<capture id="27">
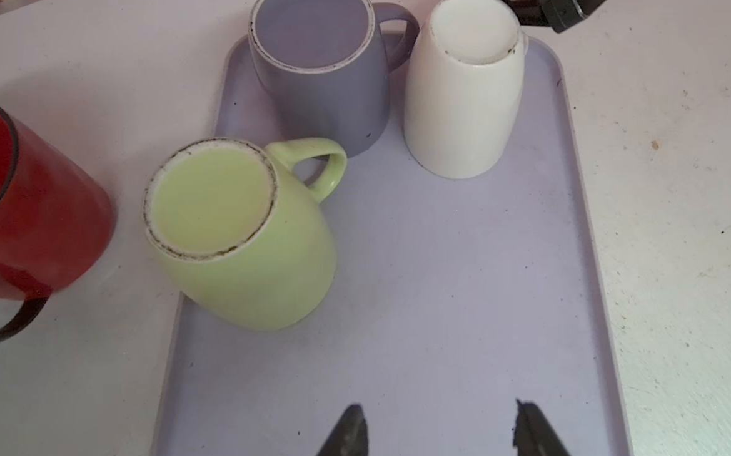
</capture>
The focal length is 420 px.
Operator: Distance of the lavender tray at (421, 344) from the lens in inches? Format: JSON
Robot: {"value_in": 10.7}
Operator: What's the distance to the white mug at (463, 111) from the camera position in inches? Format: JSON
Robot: {"value_in": 9.9}
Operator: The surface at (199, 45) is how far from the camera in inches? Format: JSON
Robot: {"value_in": 14.4}
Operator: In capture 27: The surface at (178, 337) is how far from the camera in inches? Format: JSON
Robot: {"value_in": 11.4}
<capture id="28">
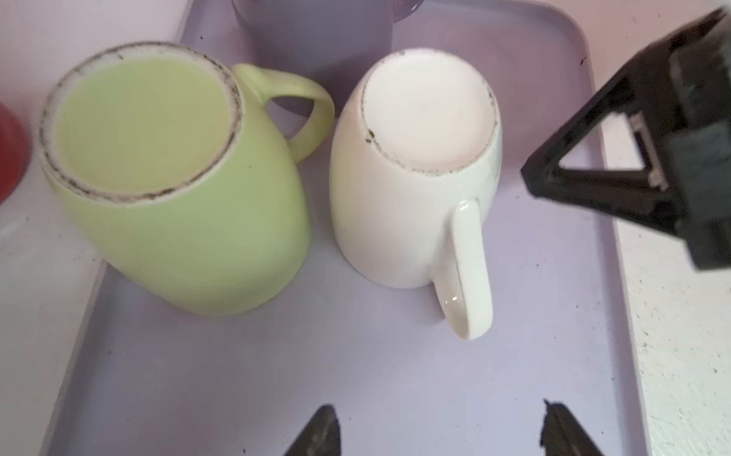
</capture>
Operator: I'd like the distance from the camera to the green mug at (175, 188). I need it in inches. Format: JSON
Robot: {"value_in": 5.4}
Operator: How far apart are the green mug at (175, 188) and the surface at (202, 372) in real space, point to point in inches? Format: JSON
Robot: {"value_in": 4.4}
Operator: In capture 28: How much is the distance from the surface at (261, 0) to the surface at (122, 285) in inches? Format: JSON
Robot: {"value_in": 5.7}
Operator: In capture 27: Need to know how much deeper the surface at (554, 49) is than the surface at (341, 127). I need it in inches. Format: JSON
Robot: {"value_in": 2.1}
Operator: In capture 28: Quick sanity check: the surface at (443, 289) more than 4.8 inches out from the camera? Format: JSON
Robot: {"value": true}
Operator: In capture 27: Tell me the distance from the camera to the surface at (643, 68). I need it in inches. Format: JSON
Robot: {"value_in": 12.8}
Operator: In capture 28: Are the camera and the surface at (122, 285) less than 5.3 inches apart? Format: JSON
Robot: {"value": false}
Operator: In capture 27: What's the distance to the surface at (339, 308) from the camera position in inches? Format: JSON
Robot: {"value_in": 11.2}
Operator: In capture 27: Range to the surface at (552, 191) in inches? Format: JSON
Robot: {"value_in": 11.6}
